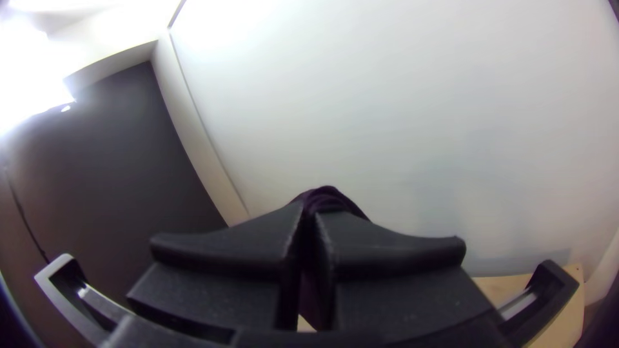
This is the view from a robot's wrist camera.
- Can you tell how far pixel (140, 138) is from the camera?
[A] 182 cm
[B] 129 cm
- B
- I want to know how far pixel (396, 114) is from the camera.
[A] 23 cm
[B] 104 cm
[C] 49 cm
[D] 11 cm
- C
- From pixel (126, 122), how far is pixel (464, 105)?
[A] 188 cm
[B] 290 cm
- A
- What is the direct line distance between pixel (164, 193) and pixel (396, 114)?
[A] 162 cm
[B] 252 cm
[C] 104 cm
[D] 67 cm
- A
